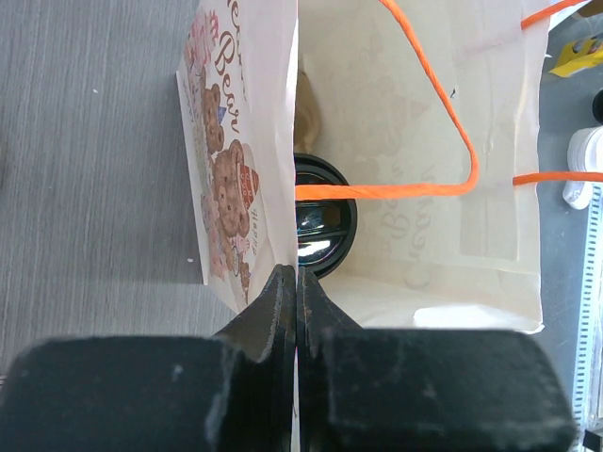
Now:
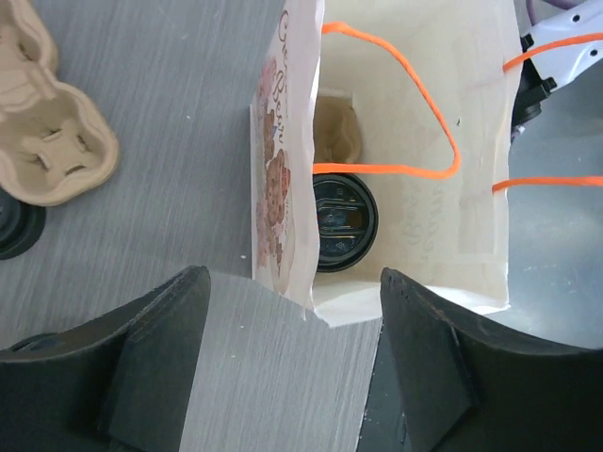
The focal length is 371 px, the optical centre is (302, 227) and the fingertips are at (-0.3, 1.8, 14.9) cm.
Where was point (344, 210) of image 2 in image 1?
[319, 207]
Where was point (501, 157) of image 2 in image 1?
[525, 141]
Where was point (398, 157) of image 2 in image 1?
[368, 134]
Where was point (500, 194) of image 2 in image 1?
[526, 189]
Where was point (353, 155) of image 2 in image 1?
[312, 131]
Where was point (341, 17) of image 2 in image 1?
out of view
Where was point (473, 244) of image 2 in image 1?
[483, 245]
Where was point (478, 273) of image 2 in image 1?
[492, 281]
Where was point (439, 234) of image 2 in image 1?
[433, 229]
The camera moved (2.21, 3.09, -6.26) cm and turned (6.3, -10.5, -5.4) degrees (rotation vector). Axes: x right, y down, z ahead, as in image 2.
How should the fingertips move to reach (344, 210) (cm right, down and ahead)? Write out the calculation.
Match in image 1: (319, 207)
Lens distortion: small
With the camera's turn undone = (319, 207) rotated by (-6.3, 10.5, 5.4) degrees = (388, 253)
Shift in x = 388 − 344 = 44 px
Pixels from centre = 388 − 302 = 86 px
Depth = (focal length × move right − pixels from centre × move ahead) / shift = (371 × 2.21 − 86 × (-6.26)) / 44 = (819.91 − (-538.36)) / 44 = 1358.27 / 44 = 30.9 cm
Right of the camera = (x − centre x) × depth / focal length = (344 − 302) × 30.9 / 371 = 3.5 cm
Down from the camera = (y − centre y) × depth / focal length = (210 − 227) × 30.9 / 371 = -1.4 cm
Offset = (right, down, depth) − fingertips = (3.5, -1.4, 30.9) − (-0.3, 1.8, 14.9) = (3.8, -3.2, 16.0) cm
Between the fingers? no
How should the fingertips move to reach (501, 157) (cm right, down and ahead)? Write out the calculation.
Match in image 1: (525, 141)
Lens distortion: small
With the camera's turn undone = (525, 141) rotated by (-6.3, 10.5, 5.4) degrees = (631, 201)
Shift in x = 631 − 501 = 130 px
Pixels from centre = 631 − 302 = 329 px
Depth = (focal length × move right − pixels from centre × move ahead) / shift = (371 × 2.21 − 329 × (-6.26)) / 130 = (819.91 − (-2059.54)) / 130 = 2879.45 / 130 = 22.1 cm
Right of the camera ≈ 12.0 cm
Down from the camera ≈ -4.2 cm
Offset = (right, down, depth) − fingertips = (12.0, -4.2, 22.1) − (-0.3, 1.8, 14.9) = (12.3, -6.0, 7.2) cm
Between the fingers? no
